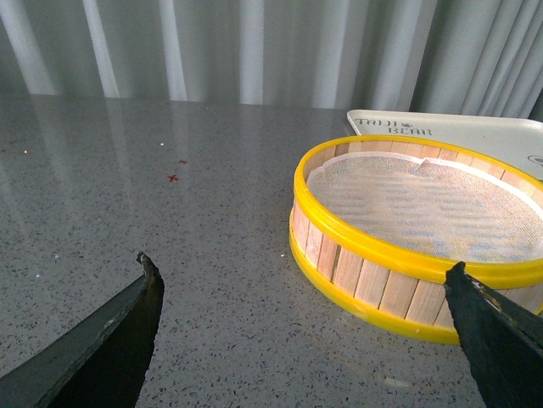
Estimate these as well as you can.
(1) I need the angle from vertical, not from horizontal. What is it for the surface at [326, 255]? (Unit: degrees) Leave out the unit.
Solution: 1
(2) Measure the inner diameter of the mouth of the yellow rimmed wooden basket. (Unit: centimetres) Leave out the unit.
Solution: 21.5
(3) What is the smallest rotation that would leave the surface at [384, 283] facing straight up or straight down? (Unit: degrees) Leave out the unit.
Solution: 89
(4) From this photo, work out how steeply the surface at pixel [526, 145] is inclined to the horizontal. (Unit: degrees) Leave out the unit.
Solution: 1
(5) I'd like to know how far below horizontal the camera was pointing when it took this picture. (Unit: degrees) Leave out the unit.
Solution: 31
